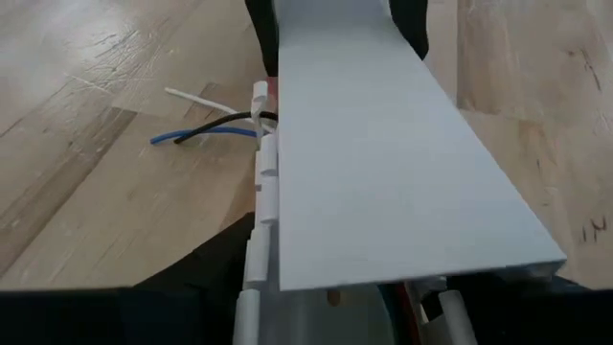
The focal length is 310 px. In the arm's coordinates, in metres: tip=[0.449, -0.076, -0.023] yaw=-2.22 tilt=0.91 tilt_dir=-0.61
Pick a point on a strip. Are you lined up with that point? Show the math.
Strip: at (384, 144)
Spot straight below the gripper: (337, 229)
Offset right in the picture: about 0.011 m
Offset up in the picture: about 0.005 m
Picture right, in the arm's axes = (cos(yaw), sin(yaw)) = (cos(-2.22), sin(-2.22)) = (-0.605, -0.797)
Picture up, in the arm's axes = (-sin(yaw), cos(yaw)) = (0.797, -0.605)
Move = offset right * picture right + offset up * picture up = 0.011 * (-0.605, -0.797) + 0.005 * (0.797, -0.605) = (-0.003, -0.012) m
Target = tip + move = (0.449, -0.076) + (-0.003, -0.012) = (0.446, -0.088) m
Length of the move = sqrt((-0.003)^2 + (-0.012)^2) = 0.012 m
Lined up (within 0.02 m)? 0.012 < 0.02, so yes
